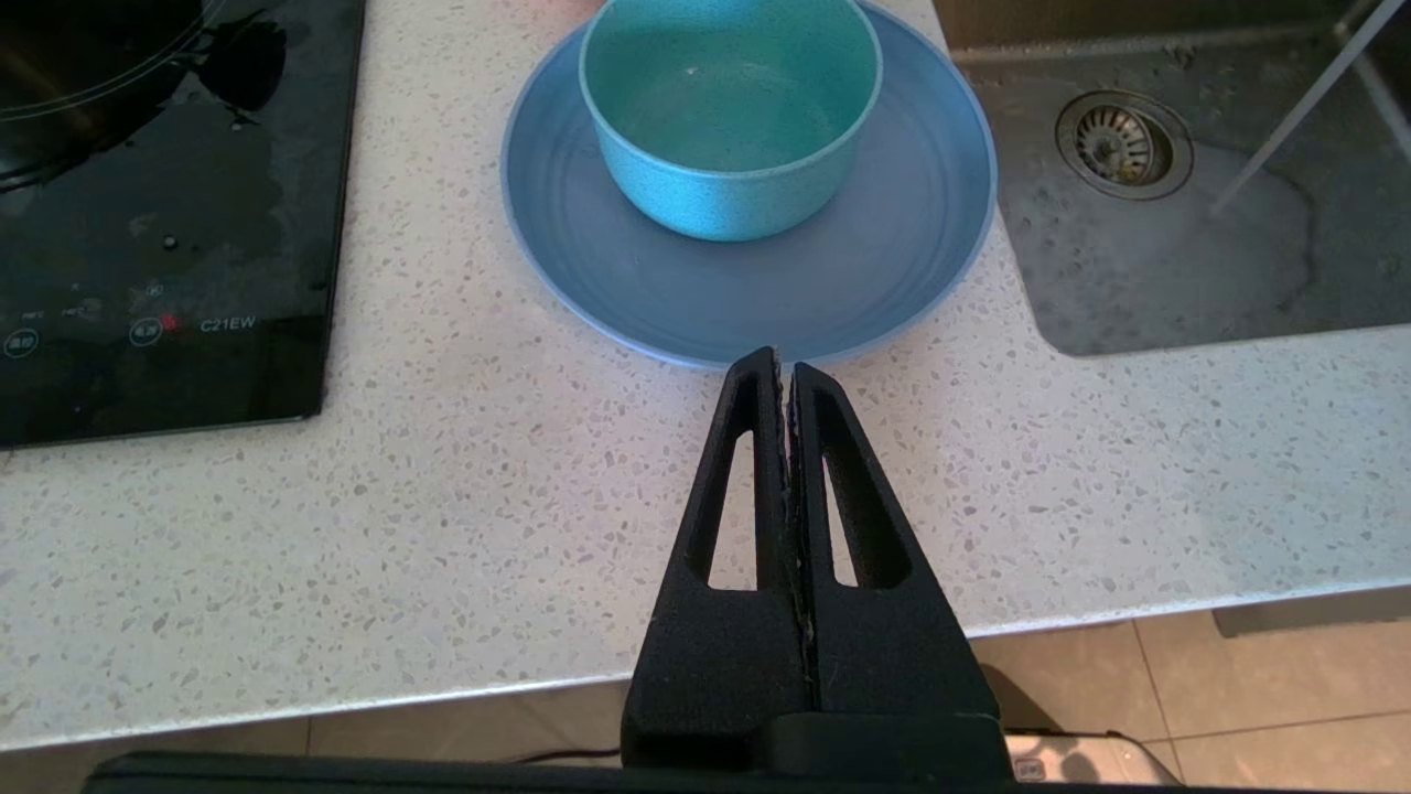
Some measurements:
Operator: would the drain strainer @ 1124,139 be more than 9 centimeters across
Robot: Nope
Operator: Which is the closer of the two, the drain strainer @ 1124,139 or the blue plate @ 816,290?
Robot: The blue plate
